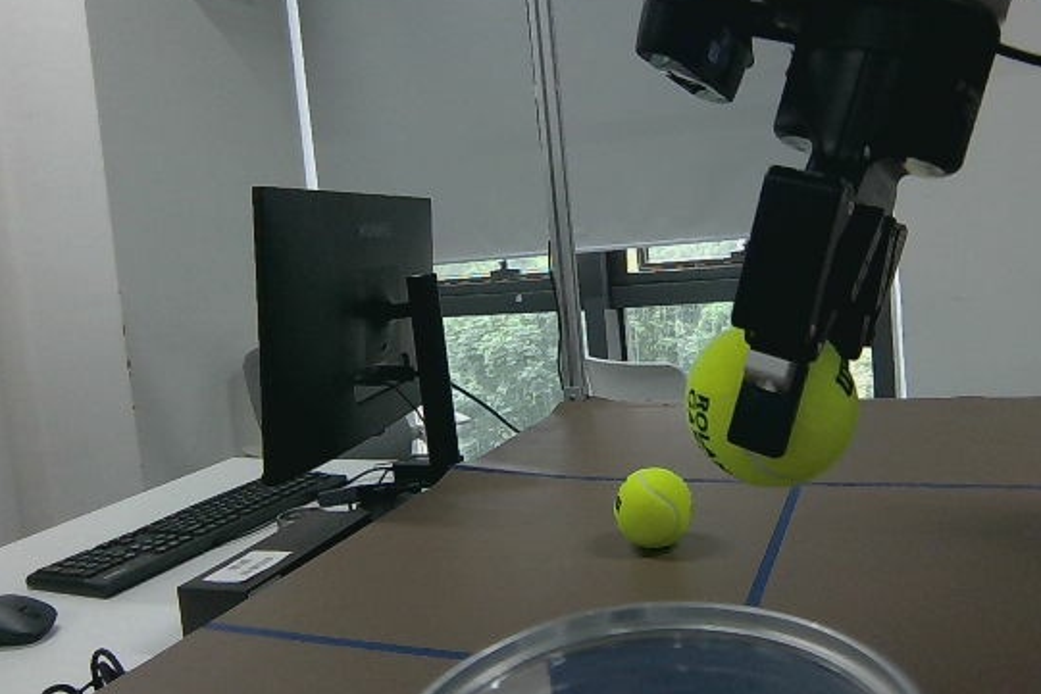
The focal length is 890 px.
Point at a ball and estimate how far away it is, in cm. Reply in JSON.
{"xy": [655, 496], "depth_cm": 74.5}
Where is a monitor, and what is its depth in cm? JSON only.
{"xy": [347, 298], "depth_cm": 109.4}
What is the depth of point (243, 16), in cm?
252.9
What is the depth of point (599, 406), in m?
1.332
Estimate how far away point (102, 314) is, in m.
2.078
